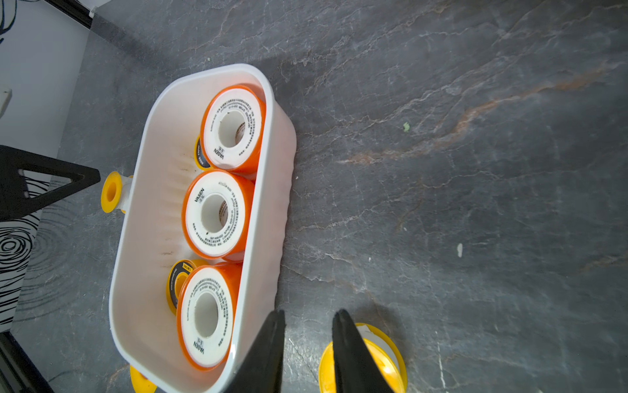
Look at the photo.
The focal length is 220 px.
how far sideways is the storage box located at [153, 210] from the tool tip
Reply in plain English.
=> Centering the tool tip on the storage box located at [153, 210] calls for a sideways translation of 6.7 inches to the left.
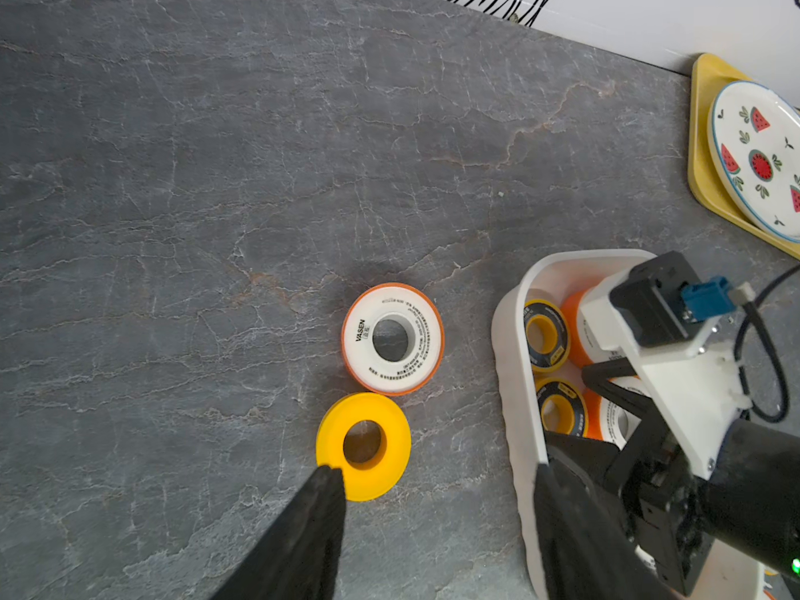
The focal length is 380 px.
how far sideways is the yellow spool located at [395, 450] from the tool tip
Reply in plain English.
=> Centering the tool tip on the yellow spool located at [395, 450] calls for a sideways translation of 1.1 inches to the left.
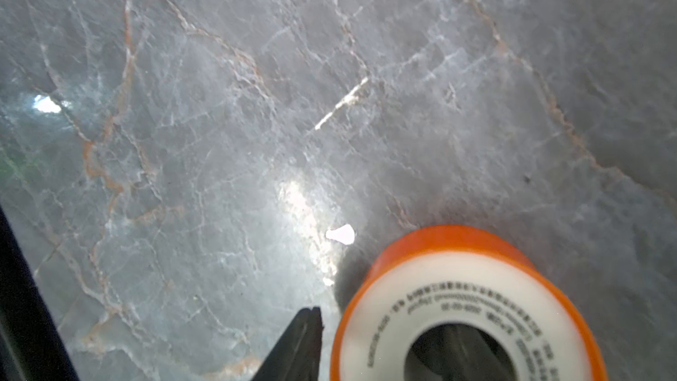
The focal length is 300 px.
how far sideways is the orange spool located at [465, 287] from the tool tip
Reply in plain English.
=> Centering the tool tip on the orange spool located at [465, 287] calls for a sideways translation of 0.9 inches to the right.
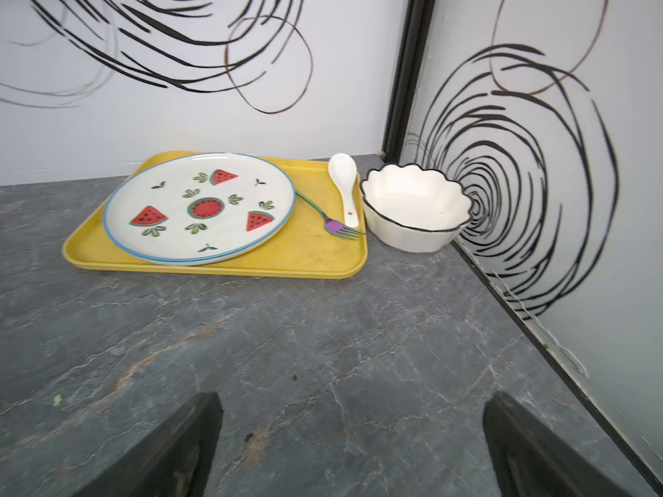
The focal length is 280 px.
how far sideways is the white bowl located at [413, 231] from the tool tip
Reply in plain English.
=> Centering the tool tip on the white bowl located at [413, 231] calls for a sideways translation of 2.5 inches to the right.
